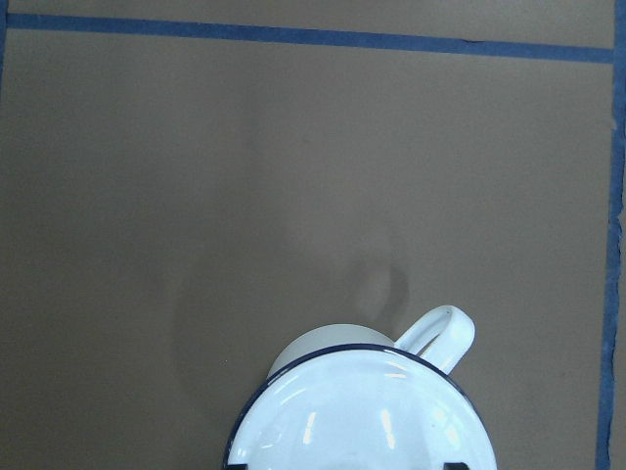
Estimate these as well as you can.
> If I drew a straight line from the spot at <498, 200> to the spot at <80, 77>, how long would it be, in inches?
10.8
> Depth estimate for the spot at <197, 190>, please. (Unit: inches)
11.2
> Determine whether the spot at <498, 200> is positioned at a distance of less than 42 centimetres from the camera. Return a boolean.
true
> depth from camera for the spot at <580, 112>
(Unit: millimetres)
286
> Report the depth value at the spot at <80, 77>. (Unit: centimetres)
28.7
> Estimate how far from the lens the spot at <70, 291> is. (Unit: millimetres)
282
